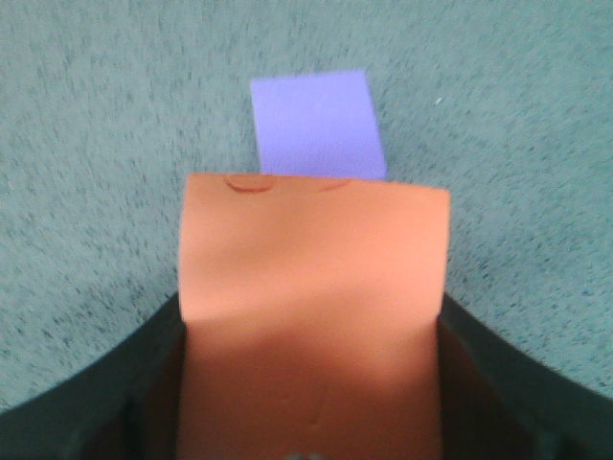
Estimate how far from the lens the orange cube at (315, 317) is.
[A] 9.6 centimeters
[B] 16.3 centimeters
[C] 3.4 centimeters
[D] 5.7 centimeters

A

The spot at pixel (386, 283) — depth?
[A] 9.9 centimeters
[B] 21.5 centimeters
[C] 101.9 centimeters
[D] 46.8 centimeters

A

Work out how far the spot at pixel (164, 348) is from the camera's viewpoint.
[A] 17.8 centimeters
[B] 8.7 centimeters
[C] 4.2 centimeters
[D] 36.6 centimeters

B

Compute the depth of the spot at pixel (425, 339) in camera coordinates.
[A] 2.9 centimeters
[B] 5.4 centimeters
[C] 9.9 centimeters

C

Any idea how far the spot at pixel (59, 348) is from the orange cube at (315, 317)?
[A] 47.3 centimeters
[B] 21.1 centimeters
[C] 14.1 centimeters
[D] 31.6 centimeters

B

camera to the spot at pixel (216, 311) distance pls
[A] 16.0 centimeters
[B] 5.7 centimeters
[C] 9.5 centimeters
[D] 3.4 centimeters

C

